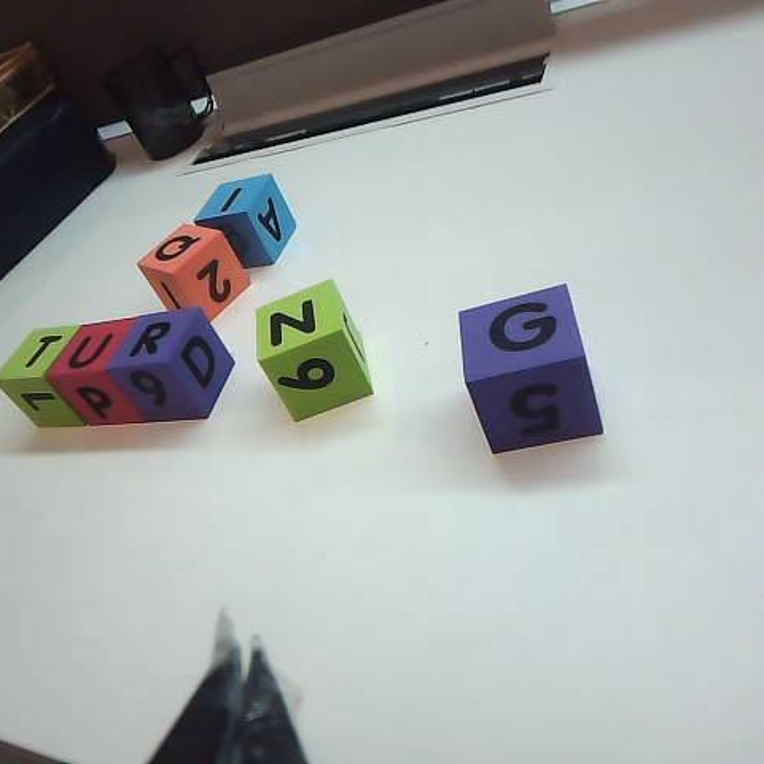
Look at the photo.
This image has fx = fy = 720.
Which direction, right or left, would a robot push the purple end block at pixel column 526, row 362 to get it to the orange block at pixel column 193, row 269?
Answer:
Left
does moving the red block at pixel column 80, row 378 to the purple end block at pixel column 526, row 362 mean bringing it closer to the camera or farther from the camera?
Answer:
Closer
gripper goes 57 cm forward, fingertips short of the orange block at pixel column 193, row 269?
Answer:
No
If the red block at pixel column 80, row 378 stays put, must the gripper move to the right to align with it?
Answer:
No
